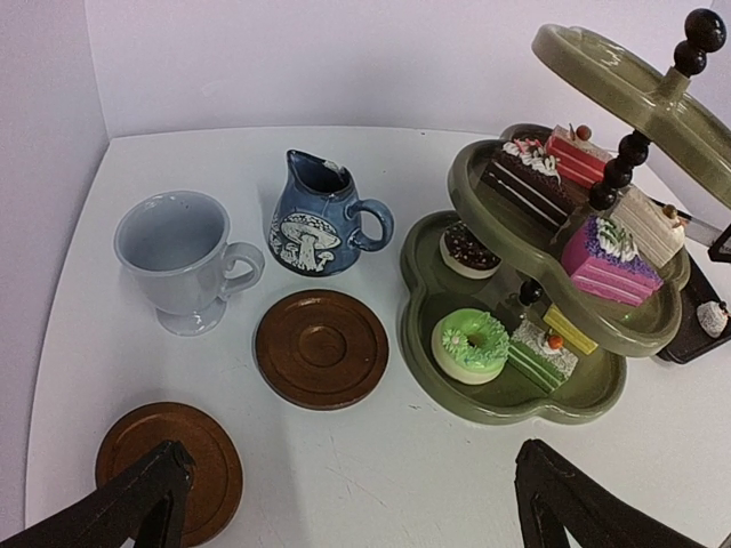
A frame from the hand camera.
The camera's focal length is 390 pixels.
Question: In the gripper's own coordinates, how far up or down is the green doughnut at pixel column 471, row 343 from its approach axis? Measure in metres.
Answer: 0.110 down

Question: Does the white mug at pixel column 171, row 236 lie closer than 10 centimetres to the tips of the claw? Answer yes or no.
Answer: no

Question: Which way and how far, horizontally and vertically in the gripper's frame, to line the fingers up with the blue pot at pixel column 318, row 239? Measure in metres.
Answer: 0.032 to the left, 0.036 down

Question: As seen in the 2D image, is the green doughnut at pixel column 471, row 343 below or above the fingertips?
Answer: above

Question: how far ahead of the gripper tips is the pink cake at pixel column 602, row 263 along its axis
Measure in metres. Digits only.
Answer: 0.129

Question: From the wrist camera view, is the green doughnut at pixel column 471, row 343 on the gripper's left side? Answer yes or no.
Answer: no

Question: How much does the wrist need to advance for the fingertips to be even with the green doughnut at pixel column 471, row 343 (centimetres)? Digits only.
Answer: 20.3

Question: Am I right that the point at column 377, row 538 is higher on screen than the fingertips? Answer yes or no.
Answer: no

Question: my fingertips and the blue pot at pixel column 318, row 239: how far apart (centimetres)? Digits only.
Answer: 26.3

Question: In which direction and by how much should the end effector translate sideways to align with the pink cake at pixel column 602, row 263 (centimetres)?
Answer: 15.6 to the right

